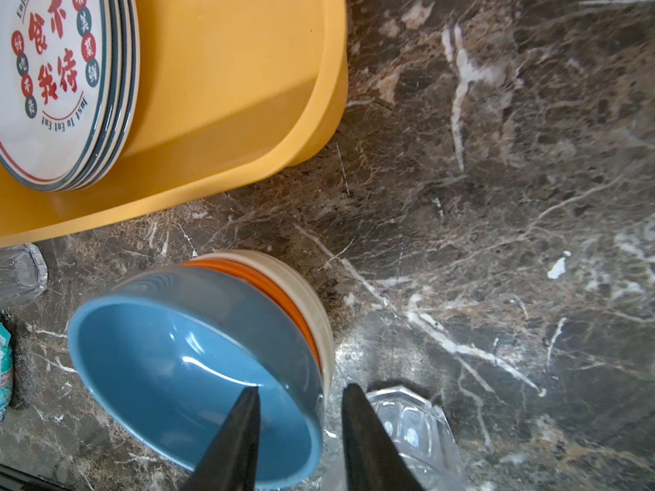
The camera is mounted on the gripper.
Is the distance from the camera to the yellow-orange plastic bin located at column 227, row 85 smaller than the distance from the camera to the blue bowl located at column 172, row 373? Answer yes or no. no
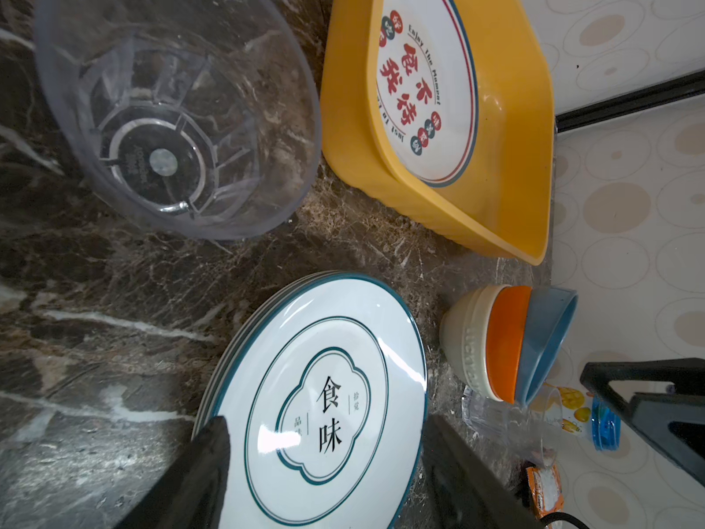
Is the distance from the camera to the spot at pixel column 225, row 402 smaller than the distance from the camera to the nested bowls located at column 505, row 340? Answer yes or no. yes
